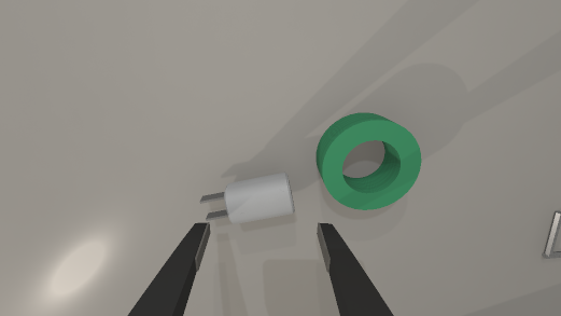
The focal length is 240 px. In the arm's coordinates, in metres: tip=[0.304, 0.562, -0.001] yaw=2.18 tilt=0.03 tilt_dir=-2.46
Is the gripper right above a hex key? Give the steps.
Hex key: at (552, 238)
Spot straight below the gripper: (263, 218)
Error right in the image ≈ 0.198 m
Error up in the image ≈ -0.026 m
Image right, in the arm's axes = (cos(yaw), sin(yaw)) = (cos(2.18), sin(2.18)) = (-0.572, 0.820)
Image up, in the arm's axes = (-sin(yaw), cos(yaw)) = (-0.820, -0.572)
Move = error right · image right + error up · image up = 0.198 · (-0.572, 0.820) + (-0.026) · (-0.820, -0.572) = (-0.092, 0.177) m
Goal = tip + move = (0.304, 0.562) + (-0.092, 0.177) = (0.212, 0.739) m
Distance to move = √((-0.092)² + 0.177²) = 0.199 m
Lined up (within 0.02 m)? 0.199 ≥ 0.02, so no
